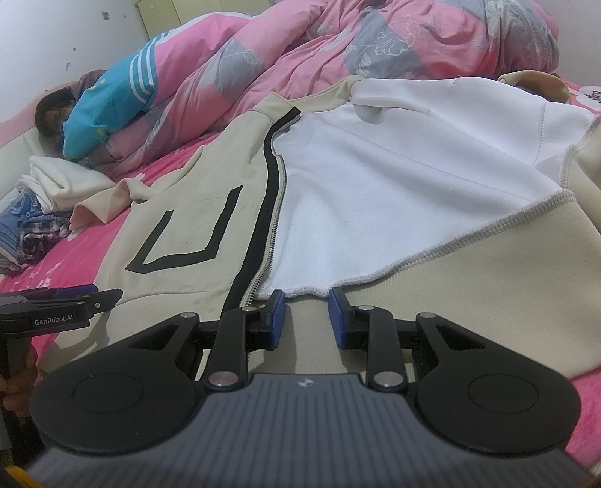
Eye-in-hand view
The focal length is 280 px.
Query: Work out how far the zipper @ (272,240) is from the camera's viewpoint. (Unit: mm) Tell me briefly.
Result: The z-distance from the camera to the zipper @ (272,240) is 216 millimeters.
Query: Which is further off, point (247,134) or point (117,305)? Tell me briefly.
Result: In this photo, of point (247,134) and point (117,305), the more distant one is point (247,134).
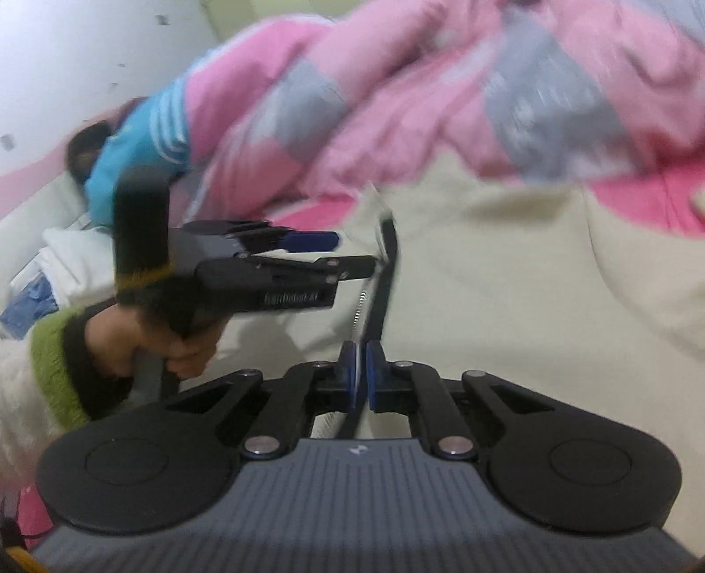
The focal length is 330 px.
Query: Work out how far the blue striped garment @ (141,146) is from the camera's viewpoint. (Unit: mm) Tell me briefly.
Result: The z-distance from the camera to the blue striped garment @ (141,146) is 471 millimeters.
Query: Which is further off, point (239,63) or the jacket @ (507,287)? Tell me briefly.
Result: In this photo, of point (239,63) and the jacket @ (507,287), the more distant one is point (239,63).
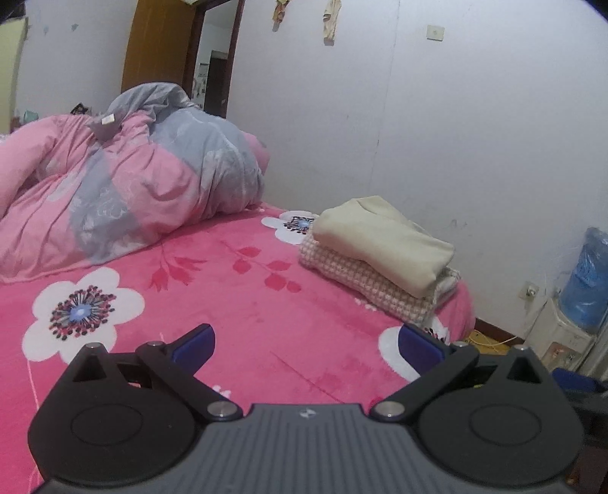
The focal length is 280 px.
Query: Work out how far the bed @ (243,304) is from the camera's viewpoint. (Unit: mm) Tell me briefly.
Result: The z-distance from the camera to the bed @ (243,304) is 459 millimeters.
Query: Which is further off, point (183,86) or point (192,115)? Tell me briefly.
Result: In this photo, of point (183,86) and point (192,115), the more distant one is point (183,86).
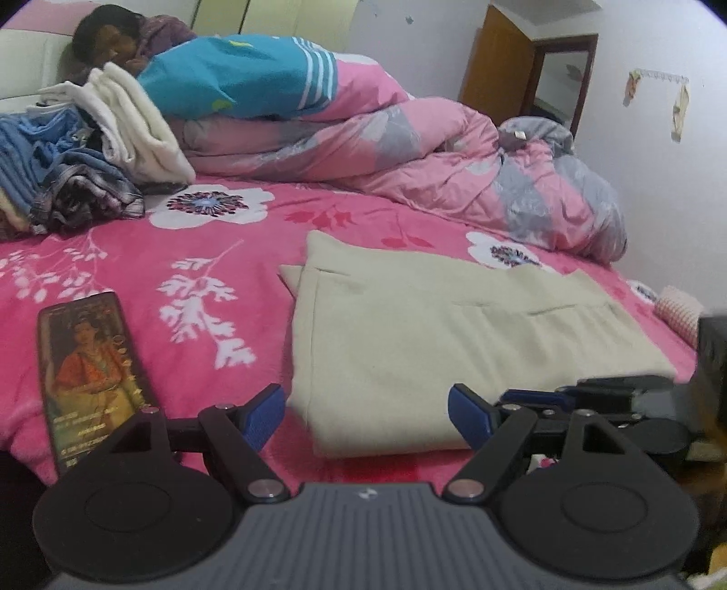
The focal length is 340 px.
Query: Work out how far point (513,355) is from the camera's viewpoint. (Unit: mm) Tell me briefly.
Result: The z-distance from the camera to point (513,355) is 282 millimeters.
Query: Which is further off, point (520,354) or point (493,380)? Tell me briefly.
Result: In this photo, of point (520,354) and point (493,380), the more distant one is point (520,354).
